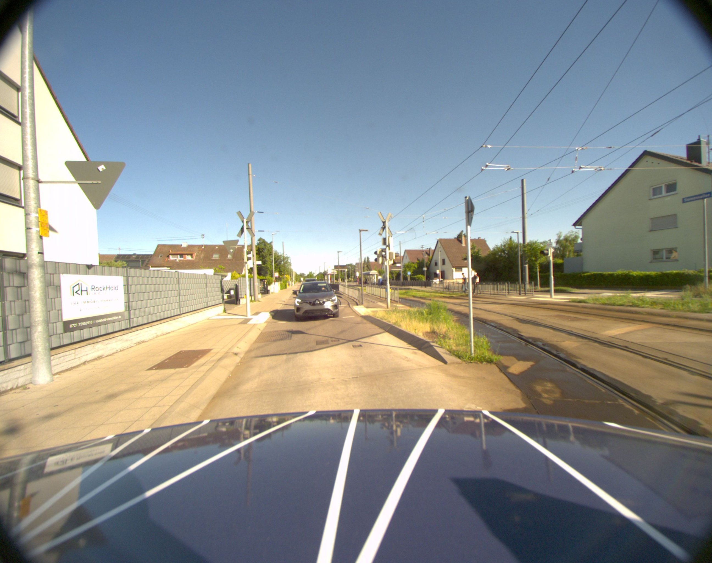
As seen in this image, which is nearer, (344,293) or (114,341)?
(114,341)

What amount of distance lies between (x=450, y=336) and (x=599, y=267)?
30.0 metres

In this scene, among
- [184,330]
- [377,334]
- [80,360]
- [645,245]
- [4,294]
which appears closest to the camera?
[4,294]

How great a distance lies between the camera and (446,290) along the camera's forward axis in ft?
86.0

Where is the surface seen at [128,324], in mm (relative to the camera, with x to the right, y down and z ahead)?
(-5415, 947, 5925)

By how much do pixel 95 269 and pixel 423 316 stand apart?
14.8 m

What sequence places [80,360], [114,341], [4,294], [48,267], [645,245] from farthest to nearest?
[645,245]
[48,267]
[114,341]
[80,360]
[4,294]

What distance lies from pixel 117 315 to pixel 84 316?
0.87m

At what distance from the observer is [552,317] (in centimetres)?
889

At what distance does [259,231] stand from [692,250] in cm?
3442

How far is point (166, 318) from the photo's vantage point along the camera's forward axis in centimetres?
761

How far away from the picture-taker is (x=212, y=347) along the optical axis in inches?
248

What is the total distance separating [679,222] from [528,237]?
10414mm

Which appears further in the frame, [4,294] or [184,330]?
[184,330]

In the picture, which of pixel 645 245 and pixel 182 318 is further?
pixel 645 245

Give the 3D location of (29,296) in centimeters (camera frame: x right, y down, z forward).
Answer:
(-467, 17, 356)

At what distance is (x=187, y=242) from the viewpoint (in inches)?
2176

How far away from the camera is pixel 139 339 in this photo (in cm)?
619

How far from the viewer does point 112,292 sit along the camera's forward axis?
5.44 metres

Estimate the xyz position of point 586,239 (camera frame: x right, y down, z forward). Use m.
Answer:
(24.52, -4.79, 26.80)

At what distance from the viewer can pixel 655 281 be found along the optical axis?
59.3ft

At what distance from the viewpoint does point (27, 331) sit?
354 centimetres

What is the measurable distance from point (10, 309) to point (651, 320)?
14691 millimetres
